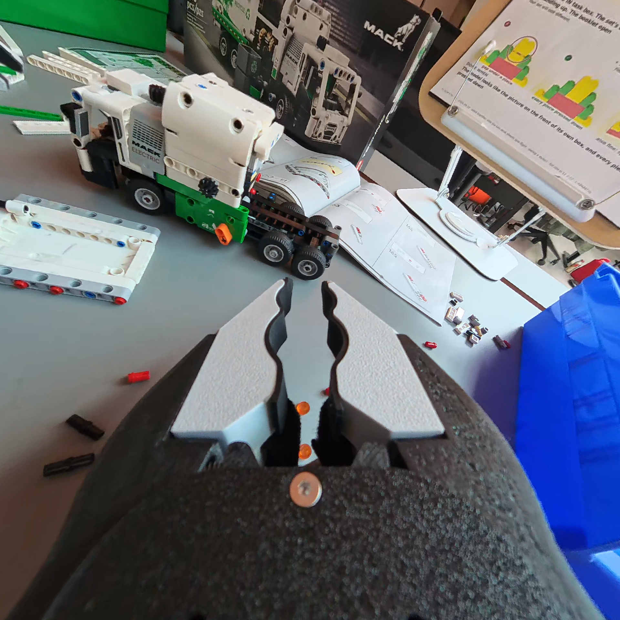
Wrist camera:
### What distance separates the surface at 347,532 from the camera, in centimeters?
4.4 cm

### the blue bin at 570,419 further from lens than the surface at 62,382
yep

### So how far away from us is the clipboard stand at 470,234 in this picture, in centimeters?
44.9 cm

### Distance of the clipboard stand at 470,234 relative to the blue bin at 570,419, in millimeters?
348 mm

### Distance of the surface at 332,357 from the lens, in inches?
8.0 in

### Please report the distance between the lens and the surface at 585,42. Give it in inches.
11.5 in

